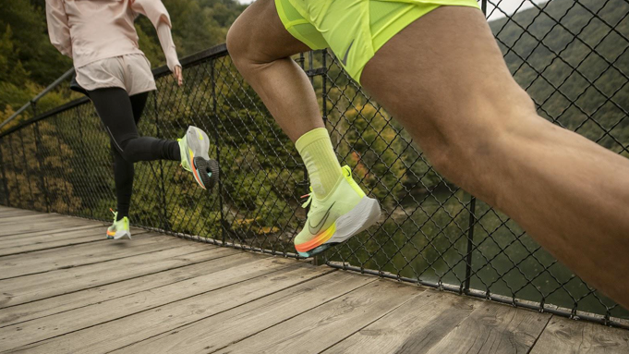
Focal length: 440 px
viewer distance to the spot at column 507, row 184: 68.6 cm.
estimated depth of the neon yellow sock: 123.6 cm.
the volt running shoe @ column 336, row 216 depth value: 123.3 cm.
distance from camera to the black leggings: 228.9 cm.
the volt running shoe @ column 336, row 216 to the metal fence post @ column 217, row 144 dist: 160.5 cm.
